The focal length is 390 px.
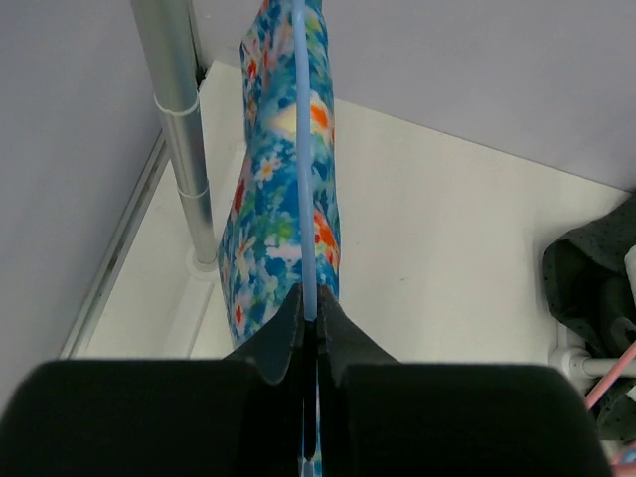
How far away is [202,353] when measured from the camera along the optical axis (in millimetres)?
490

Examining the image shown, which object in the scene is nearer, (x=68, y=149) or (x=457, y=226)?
(x=68, y=149)

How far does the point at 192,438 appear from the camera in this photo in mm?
30

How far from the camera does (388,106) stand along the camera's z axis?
629mm

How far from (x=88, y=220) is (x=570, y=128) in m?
0.683

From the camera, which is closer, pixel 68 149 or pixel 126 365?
pixel 126 365

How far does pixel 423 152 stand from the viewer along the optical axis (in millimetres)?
635

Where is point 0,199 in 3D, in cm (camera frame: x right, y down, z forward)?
(-27.3, -3.7, 32.8)

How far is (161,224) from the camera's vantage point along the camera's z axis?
1.746 ft

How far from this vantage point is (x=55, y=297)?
1.486 ft

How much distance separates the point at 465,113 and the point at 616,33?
0.203 meters

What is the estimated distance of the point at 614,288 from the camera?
0.527 meters

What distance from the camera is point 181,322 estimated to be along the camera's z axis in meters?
0.483

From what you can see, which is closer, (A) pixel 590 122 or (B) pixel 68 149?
(B) pixel 68 149

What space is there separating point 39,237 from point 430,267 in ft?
1.606

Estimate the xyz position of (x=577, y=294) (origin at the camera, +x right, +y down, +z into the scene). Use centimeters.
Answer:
(37.4, 7.6, 55.4)

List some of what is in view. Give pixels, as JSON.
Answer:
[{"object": "skirt", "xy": [269, 209]}, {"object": "light blue hanger", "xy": [303, 149]}]

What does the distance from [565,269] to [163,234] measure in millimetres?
581
